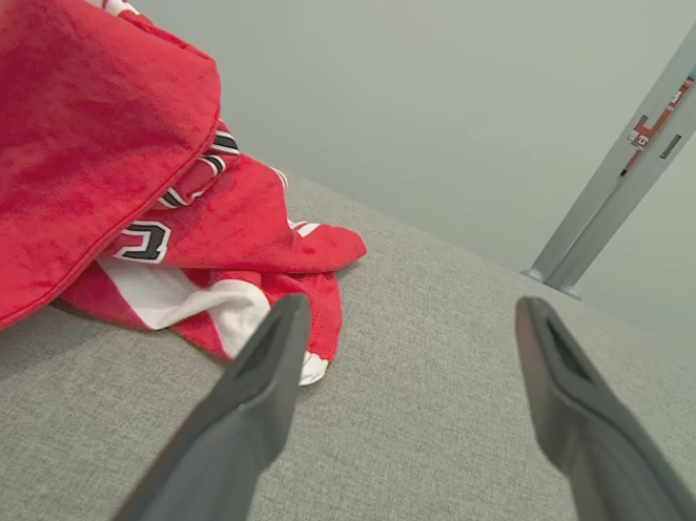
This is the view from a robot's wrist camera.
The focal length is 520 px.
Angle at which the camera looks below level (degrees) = 36
